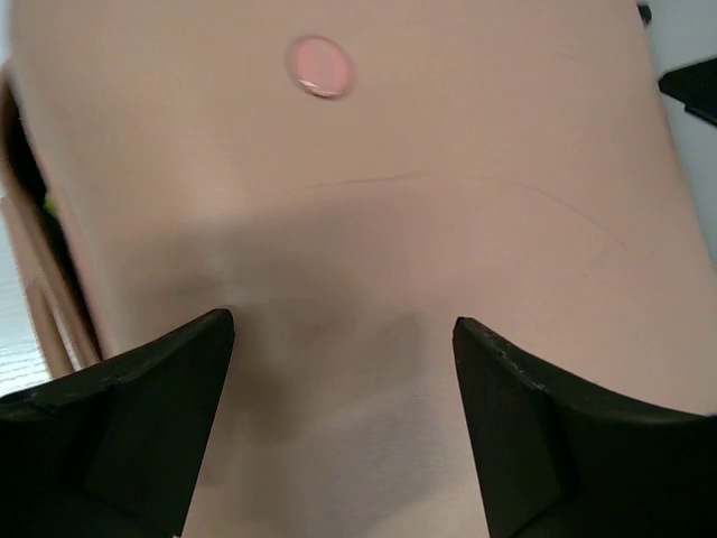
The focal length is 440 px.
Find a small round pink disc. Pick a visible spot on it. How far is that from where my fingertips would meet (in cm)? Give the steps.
Where the fingertips would meet: at (340, 322), depth ≈ 14.9 cm
Small round pink disc: at (320, 66), depth ≈ 16.9 cm
Ahead = object depth - fingertip depth = 16.9 - 14.9 = 2.0 cm
Right of the fingertips ≈ -0.8 cm
Down from the fingertips ≈ -9.6 cm
Total distance = √(ahead² + right² + down²) = √(2.0² + (-0.8)² + (-9.6)²) = 9.8 cm
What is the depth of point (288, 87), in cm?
16.2
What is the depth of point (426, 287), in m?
0.18
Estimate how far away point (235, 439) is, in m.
0.14
